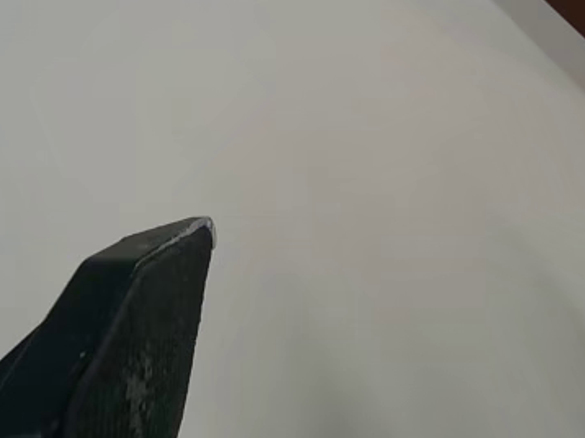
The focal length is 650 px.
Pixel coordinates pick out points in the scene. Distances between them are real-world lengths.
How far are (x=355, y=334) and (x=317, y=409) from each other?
0.078 ft

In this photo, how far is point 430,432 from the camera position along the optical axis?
0.17m

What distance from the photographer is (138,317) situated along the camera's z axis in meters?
0.07

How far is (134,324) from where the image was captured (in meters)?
0.07

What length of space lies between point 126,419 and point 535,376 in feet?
0.45

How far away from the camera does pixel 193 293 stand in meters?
0.10

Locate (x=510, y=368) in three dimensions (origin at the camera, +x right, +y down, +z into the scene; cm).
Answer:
(6.2, 4.2, 17.7)

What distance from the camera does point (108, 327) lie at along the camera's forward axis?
0.223ft

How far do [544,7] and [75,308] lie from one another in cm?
24.9

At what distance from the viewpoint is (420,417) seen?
0.17 m

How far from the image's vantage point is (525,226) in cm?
20.3

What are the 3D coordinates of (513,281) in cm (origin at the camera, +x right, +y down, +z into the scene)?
(6.8, 2.0, 19.2)

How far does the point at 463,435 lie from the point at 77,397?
0.13 metres

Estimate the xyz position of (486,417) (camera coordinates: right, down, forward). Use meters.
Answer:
(0.052, 0.054, 0.171)

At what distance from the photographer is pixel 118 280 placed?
7.4cm

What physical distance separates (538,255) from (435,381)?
0.176 ft

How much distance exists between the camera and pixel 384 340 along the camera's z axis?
7.34 inches
